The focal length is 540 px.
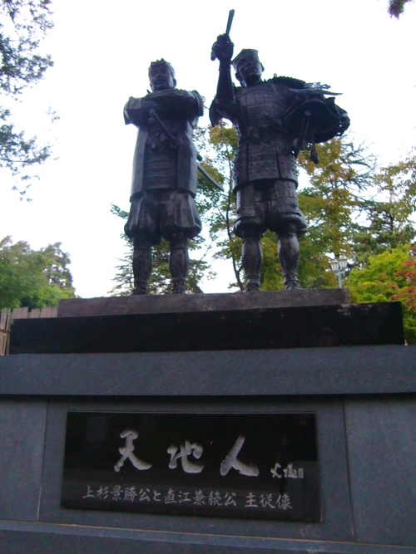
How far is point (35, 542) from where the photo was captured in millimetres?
3191

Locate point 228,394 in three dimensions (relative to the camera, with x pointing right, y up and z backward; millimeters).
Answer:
(125, -726, -3303)

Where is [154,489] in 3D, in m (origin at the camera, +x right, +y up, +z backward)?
(-0.33, -1.30, -3.28)

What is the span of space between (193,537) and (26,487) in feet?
3.82

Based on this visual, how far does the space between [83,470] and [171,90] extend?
3.24m

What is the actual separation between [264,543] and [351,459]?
0.68 m

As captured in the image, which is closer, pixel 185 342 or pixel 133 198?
pixel 185 342

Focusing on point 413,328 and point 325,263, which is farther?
point 413,328

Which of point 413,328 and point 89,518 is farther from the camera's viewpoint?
point 413,328

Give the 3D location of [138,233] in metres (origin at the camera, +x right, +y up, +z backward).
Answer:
(-0.60, 0.37, -4.63)

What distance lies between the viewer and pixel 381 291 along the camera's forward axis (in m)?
18.3

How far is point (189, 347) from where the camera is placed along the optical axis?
11.9 feet

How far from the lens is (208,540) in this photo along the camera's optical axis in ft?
9.97

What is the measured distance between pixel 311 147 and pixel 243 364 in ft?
8.08

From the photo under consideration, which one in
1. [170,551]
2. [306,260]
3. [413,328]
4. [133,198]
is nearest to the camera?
[170,551]

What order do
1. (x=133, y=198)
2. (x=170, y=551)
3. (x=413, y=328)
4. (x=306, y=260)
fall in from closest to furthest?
1. (x=170, y=551)
2. (x=133, y=198)
3. (x=306, y=260)
4. (x=413, y=328)

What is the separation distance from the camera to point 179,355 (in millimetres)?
3510

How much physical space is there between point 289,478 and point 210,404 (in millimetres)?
642

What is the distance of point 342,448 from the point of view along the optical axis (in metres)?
3.12

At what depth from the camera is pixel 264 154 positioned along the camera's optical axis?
4.64 m

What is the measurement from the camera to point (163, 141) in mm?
4824

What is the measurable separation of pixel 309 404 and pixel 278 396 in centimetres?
19

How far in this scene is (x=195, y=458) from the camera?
327 centimetres
